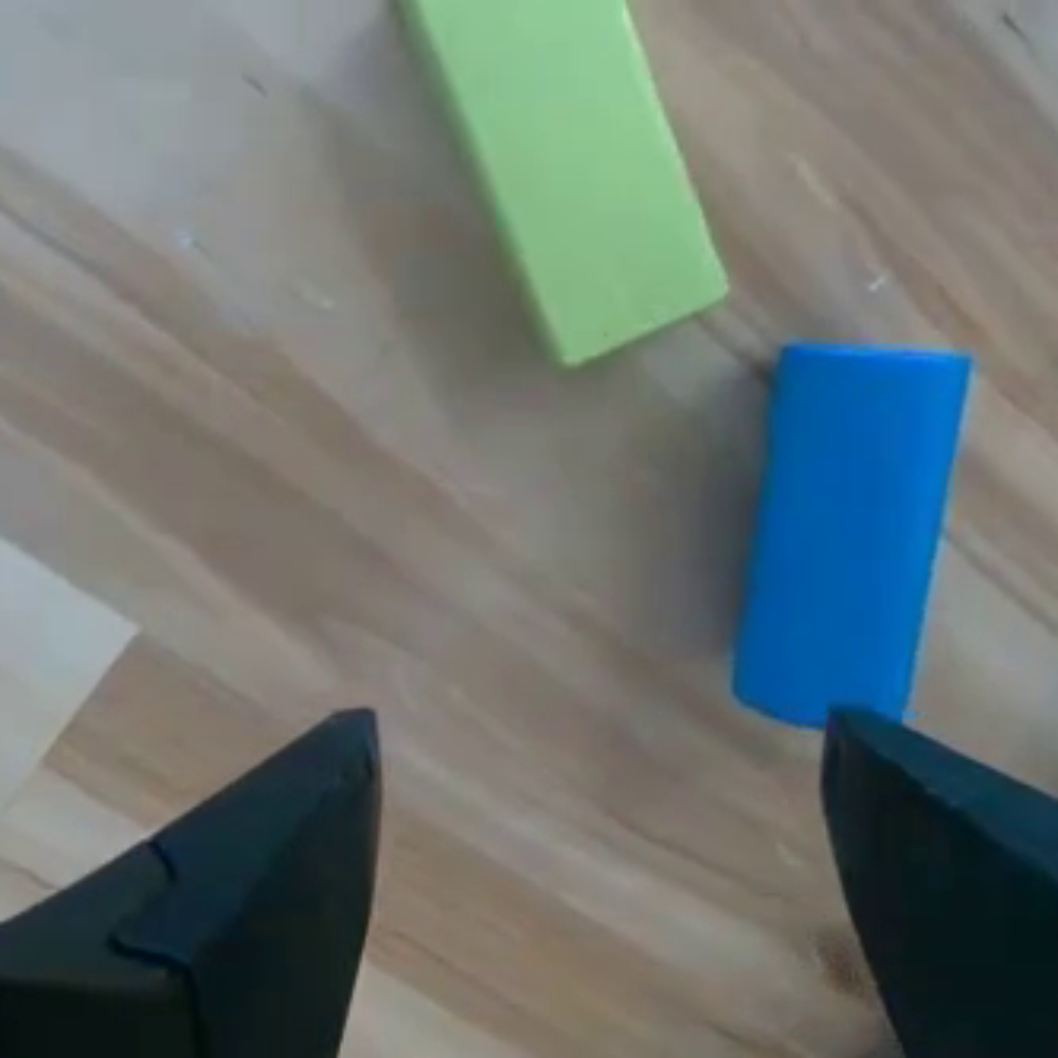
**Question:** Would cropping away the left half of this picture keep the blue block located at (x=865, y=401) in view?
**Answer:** yes

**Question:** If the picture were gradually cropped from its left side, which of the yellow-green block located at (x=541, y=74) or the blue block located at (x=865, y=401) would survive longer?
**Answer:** the blue block

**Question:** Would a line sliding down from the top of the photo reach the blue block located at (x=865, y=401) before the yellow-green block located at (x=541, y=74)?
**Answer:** no

